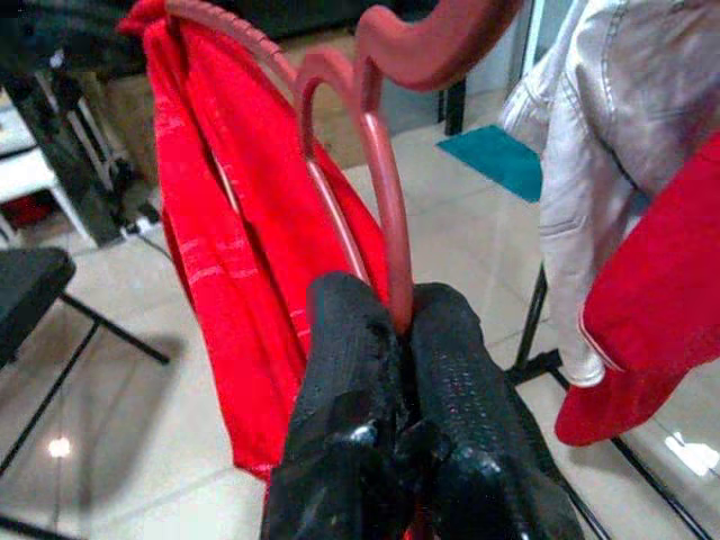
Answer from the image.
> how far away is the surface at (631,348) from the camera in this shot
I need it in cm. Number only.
37.8
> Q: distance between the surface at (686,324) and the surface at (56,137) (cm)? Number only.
150.2
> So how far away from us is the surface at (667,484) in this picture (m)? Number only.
0.786
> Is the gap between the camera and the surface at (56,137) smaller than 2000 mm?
Yep
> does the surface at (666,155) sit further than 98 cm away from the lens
Nope
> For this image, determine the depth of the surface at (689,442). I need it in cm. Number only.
83.5
